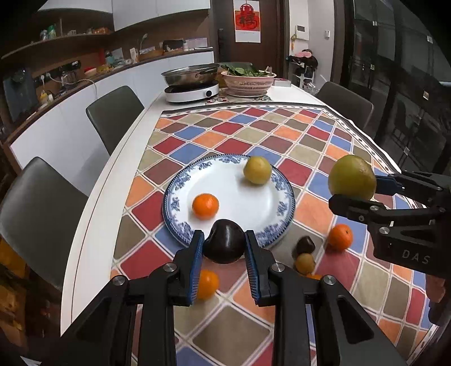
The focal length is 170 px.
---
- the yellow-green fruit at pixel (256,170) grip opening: 0.048 meters
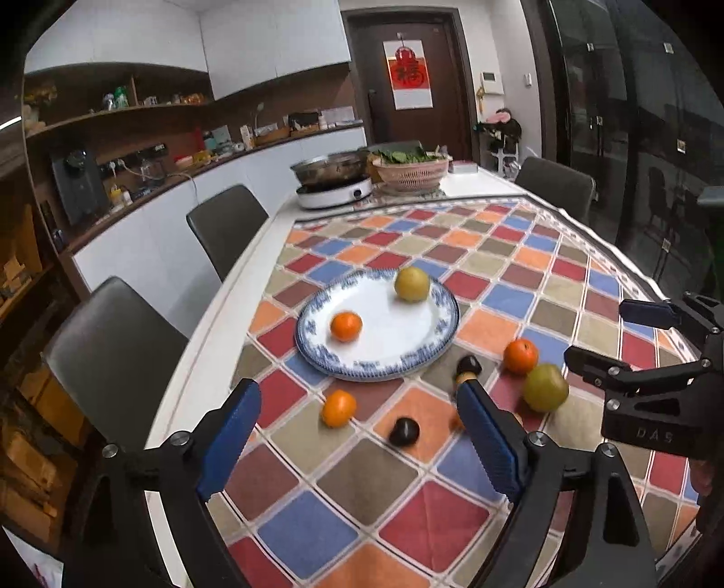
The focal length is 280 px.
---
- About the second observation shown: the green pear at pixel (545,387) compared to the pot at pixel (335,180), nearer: The green pear
